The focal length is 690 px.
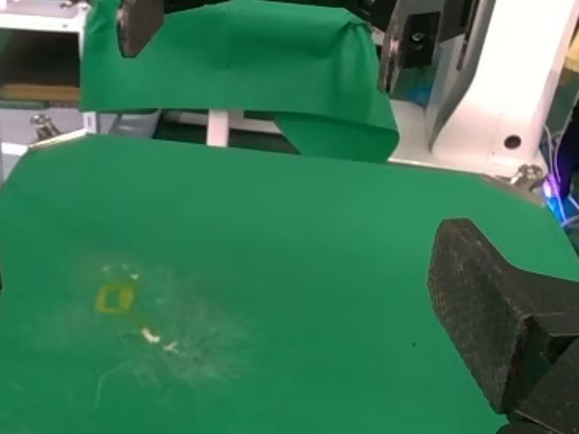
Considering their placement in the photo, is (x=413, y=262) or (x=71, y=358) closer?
(x=71, y=358)

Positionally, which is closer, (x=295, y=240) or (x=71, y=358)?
(x=71, y=358)

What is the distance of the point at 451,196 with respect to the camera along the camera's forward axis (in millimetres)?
806

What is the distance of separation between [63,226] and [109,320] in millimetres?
139

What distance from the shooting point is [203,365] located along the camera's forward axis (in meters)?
0.539

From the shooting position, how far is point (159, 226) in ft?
2.218

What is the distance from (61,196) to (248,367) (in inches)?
11.21

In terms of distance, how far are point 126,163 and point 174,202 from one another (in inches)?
3.57

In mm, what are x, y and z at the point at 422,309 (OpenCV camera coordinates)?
(114, 82, 642)

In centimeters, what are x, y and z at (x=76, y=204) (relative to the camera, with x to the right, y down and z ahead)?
(-22.1, -1.3, 68.2)

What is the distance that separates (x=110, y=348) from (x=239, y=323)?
0.367 feet

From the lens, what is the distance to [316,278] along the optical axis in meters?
0.651

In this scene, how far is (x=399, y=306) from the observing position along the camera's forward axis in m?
0.639

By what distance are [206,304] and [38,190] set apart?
0.781 ft

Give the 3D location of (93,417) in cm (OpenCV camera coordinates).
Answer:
(-14.2, 14.5, 47.9)

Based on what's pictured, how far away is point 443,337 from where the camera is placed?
0.615 m

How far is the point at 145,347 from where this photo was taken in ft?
1.784

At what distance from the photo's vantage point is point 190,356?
1.788ft

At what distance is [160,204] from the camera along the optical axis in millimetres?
707

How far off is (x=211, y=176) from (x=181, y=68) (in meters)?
0.459
